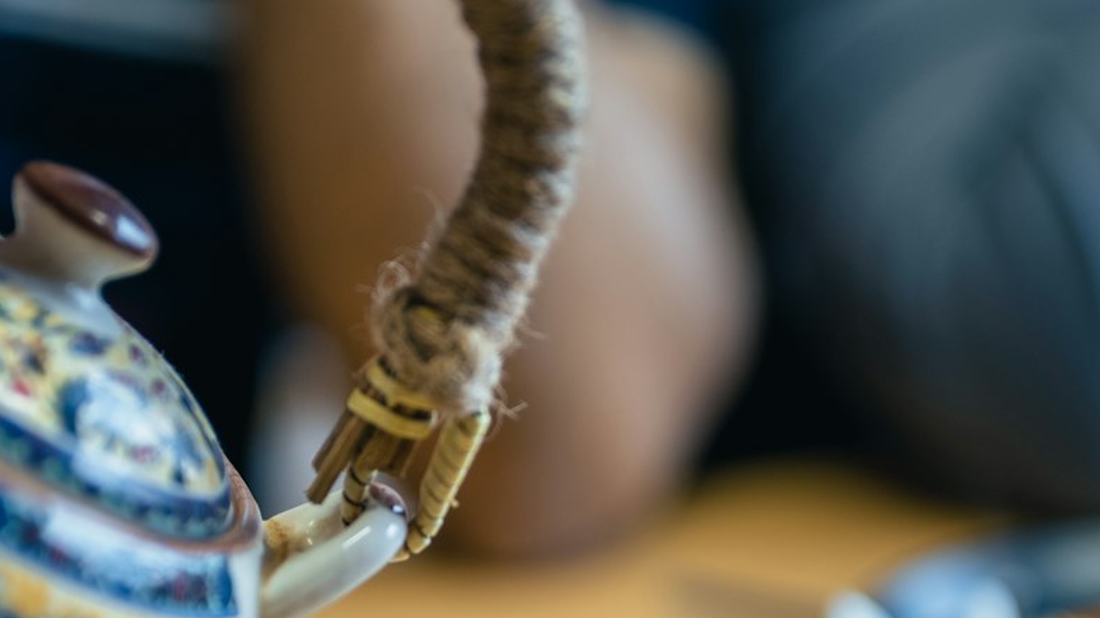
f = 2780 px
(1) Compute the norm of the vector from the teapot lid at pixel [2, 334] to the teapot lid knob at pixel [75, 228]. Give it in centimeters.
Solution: I'd say 1.8 cm.
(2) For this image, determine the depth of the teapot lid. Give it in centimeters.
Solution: Its depth is about 36.1 cm.
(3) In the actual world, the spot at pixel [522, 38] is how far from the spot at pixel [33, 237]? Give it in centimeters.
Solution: roughly 7.3 cm
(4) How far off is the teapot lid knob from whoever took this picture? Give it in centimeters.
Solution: About 36.8 cm.
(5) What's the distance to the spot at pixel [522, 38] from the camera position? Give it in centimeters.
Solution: 38.2 cm.
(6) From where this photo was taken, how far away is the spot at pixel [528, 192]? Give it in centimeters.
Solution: It's about 38.7 cm away.
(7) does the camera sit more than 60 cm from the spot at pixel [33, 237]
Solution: no
